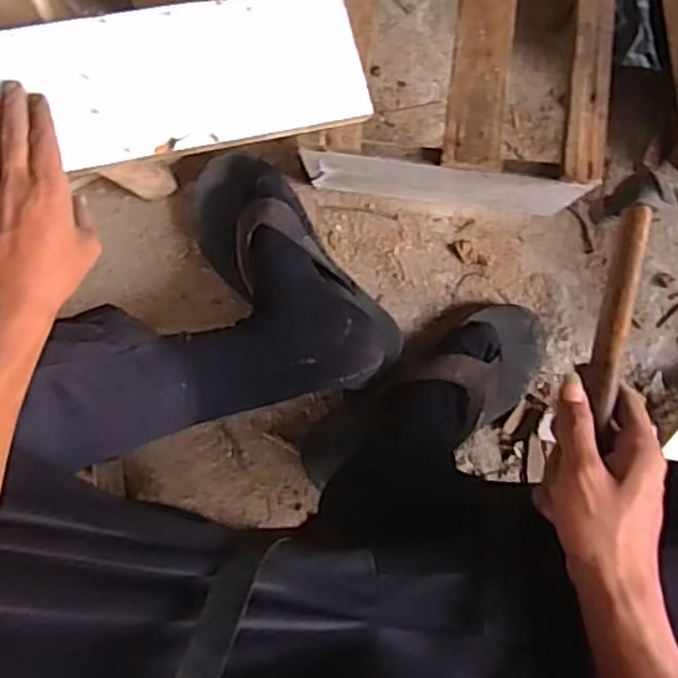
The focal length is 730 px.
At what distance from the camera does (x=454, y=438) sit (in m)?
0.693

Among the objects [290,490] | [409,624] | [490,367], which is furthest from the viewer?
[290,490]

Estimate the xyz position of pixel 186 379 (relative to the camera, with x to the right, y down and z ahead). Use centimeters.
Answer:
(-12.0, 2.6, 59.1)

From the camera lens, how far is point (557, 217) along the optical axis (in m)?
0.729

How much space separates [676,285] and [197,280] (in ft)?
1.586

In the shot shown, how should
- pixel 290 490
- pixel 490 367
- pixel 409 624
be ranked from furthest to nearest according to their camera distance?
1. pixel 290 490
2. pixel 490 367
3. pixel 409 624

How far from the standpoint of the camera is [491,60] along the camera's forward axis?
0.575 m

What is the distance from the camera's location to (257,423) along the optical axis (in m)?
0.791

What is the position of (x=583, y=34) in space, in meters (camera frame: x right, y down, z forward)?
(0.206, -0.260, 0.576)

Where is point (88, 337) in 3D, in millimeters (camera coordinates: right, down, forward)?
(-187, -7, 554)

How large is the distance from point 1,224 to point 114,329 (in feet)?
0.452

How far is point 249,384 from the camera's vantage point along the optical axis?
24.28 inches

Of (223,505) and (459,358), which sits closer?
(459,358)

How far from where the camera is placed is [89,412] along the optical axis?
538 millimetres

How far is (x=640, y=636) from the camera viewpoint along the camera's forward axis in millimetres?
436

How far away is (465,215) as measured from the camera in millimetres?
739

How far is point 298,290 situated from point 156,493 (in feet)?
0.921

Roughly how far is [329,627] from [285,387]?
21.5cm

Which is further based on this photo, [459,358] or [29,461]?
[459,358]

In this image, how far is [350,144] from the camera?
584 millimetres

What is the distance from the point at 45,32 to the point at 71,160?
108 millimetres

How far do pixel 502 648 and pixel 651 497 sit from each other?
125 millimetres
